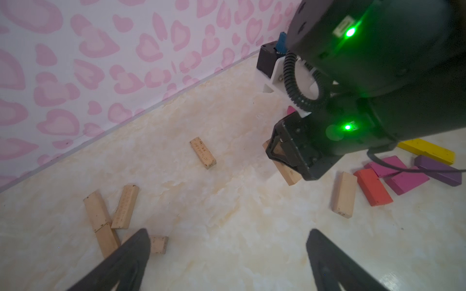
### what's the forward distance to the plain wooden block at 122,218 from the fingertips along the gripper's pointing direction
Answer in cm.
Still 14.7 cm.

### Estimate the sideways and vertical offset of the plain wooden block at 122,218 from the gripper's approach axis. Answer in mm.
Go 195 mm left and 162 mm down.

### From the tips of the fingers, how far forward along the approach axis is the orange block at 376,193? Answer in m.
It's 0.157 m.

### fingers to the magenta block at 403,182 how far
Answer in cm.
37.0 cm.

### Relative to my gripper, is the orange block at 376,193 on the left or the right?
Right, as far as I can tell.

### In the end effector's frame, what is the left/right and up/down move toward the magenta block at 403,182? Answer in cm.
Go 31.4 cm right and 10.0 cm down.

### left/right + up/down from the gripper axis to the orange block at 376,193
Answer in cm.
Shift 26.1 cm right and 11.4 cm down.

